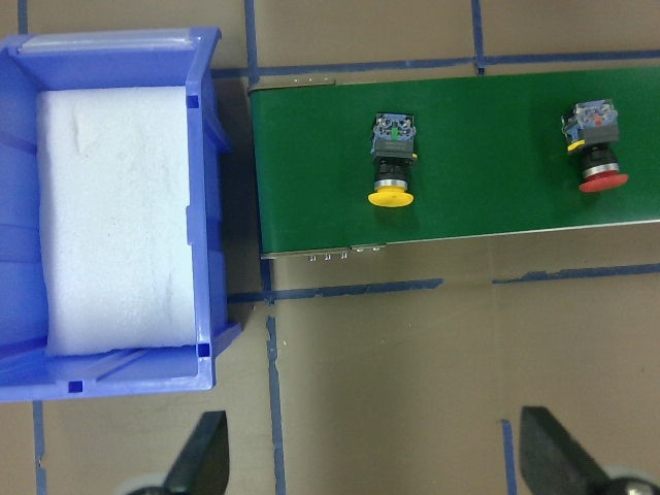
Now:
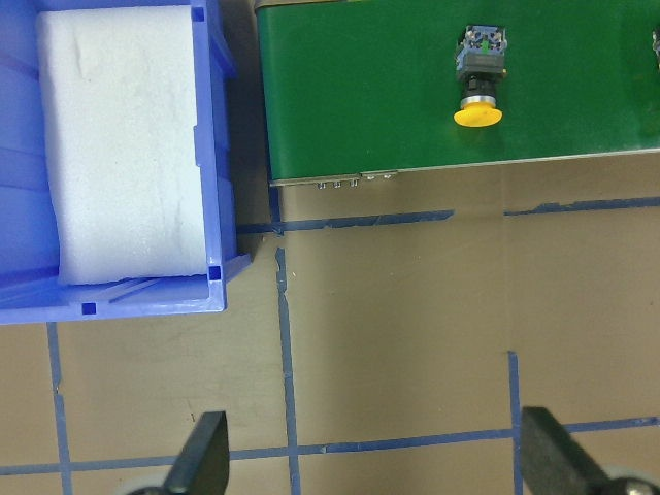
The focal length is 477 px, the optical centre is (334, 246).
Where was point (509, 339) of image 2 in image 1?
[502, 407]
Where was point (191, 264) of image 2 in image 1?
[181, 334]
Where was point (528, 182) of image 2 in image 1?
[514, 250]
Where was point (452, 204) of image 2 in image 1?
[440, 273]
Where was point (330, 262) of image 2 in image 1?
[320, 330]
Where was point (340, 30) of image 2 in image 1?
[329, 111]
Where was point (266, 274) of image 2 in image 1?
[257, 343]
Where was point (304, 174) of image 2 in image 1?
[294, 248]
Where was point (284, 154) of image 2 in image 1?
[274, 228]
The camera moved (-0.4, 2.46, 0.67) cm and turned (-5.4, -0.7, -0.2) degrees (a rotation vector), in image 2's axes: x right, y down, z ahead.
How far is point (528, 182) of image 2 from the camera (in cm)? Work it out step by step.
In image 1: (514, 250)
Lens distortion: small
Without the rotation = (514, 250) rotated by (5.4, 0.7, 0.2) degrees = (521, 206)
Shift in y = 206 − 182 = 24 px
Pixels from centre = 206 − 246 = -40 px
Depth = (focal length × move down − pixels from centre × move ahead) ÷ shift = (477 × 2.46 − (-40) × 0.67) ÷ 24 = (1173.42 − (-26.8)) ÷ 24 = 1200.22 ÷ 24 = 50.0 cm
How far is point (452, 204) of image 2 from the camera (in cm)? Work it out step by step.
In image 1: (440, 273)
Lens distortion: small
Without the rotation = (440, 273) rotated by (5.4, 0.7, 0.2) degrees = (446, 228)
Shift in y = 228 − 204 = 24 px
Pixels from centre = 228 − 246 = -18 px
Depth = (focal length × move down − pixels from centre × move ahead) ÷ shift = (477 × 2.46 − (-18) × 0.67) ÷ 24 = (1173.42 − (-12.06)) ÷ 24 = 1185.48 ÷ 24 = 49.4 cm
